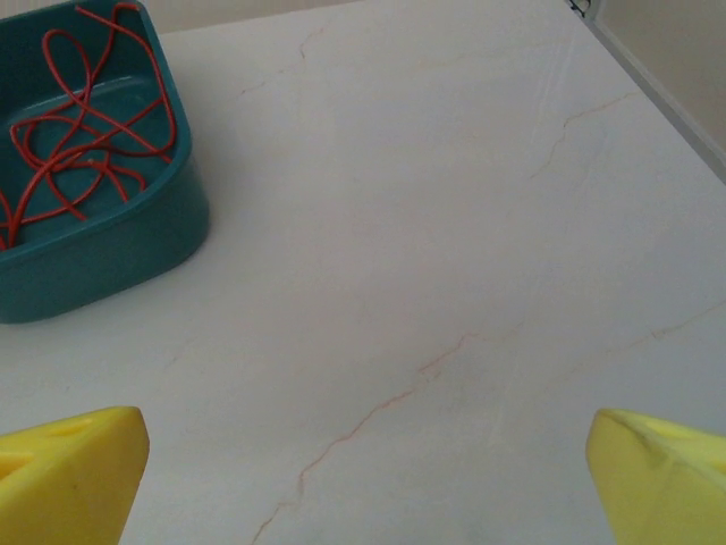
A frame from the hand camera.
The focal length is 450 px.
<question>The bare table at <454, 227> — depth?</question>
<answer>That's 267 mm.</answer>
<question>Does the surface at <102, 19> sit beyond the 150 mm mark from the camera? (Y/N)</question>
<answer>Y</answer>
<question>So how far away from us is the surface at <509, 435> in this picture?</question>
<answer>Looks like 199 mm.</answer>
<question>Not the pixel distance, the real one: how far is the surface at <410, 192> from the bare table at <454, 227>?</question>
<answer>Just about 39 mm.</answer>
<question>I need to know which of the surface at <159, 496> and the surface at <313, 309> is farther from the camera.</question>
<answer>Farther: the surface at <313, 309></answer>
